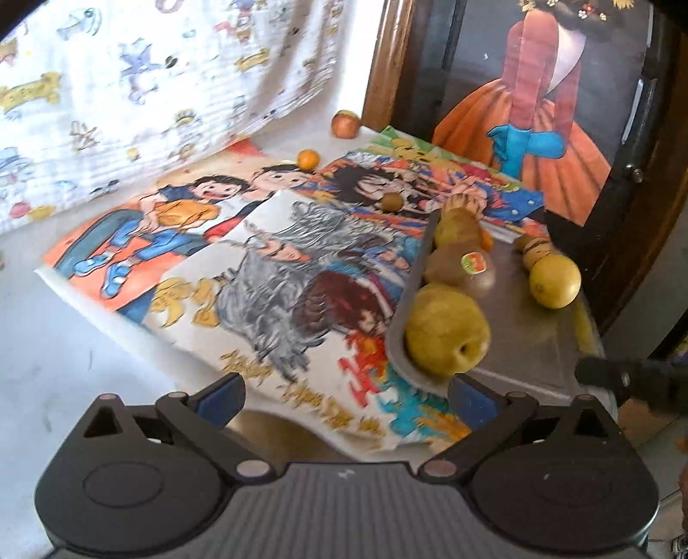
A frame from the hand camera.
[request] farther from camera: the small brown fruit seen at x=391, y=201 or the patterned white cloth seen at x=129, y=85?
[reply] the small brown fruit
[request] Give me the range from the camera to the apple seen at x=345, y=123.
[reply] 615 millimeters
[request] Not the pixel distance, the real one: how far is the patterned white cloth seen at x=129, y=85 from the small brown fruit seen at x=391, y=201?
[reply] 324 millimeters
[request] Which is farther from the spot the photo was taken from, the spot at pixel x=232, y=370 or the grey metal tray seen at x=528, y=344?
[reply] the grey metal tray seen at x=528, y=344
